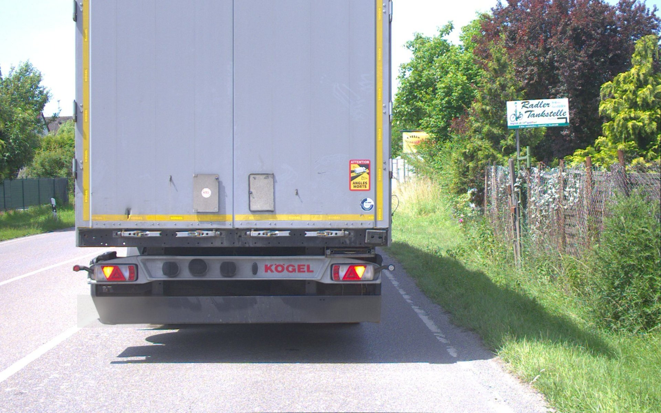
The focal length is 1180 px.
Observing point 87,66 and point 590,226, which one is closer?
point 87,66

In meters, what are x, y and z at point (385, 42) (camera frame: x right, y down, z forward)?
(0.45, -1.26, 9.37)

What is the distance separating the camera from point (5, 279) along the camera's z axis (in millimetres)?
18244

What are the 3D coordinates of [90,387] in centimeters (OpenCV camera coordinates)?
(-176, 136, 872)

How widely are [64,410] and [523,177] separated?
501 inches

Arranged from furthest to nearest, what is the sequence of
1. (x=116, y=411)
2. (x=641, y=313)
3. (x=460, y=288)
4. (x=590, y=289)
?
(x=460, y=288)
(x=590, y=289)
(x=641, y=313)
(x=116, y=411)

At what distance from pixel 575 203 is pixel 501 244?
544 centimetres

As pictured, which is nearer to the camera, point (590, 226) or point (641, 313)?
point (641, 313)

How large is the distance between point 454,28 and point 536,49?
24296mm

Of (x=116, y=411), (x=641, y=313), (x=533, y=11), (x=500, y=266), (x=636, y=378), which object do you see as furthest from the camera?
(x=533, y=11)

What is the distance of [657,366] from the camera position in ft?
31.9

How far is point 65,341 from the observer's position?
1102 cm

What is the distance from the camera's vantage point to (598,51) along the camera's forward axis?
111 ft

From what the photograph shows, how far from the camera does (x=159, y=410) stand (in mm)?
7882

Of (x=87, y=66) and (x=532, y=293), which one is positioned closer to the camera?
(x=87, y=66)

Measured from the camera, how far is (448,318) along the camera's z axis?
1291 centimetres

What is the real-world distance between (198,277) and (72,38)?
2123 millimetres

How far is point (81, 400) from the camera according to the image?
8.18 meters

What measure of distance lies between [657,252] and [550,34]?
25.8 m

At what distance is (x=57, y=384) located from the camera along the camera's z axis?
8.80 metres

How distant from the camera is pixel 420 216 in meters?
39.2

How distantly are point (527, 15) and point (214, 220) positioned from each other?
27.5m

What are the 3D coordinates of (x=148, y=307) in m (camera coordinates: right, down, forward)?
(-1.46, 0.84, 9.56)
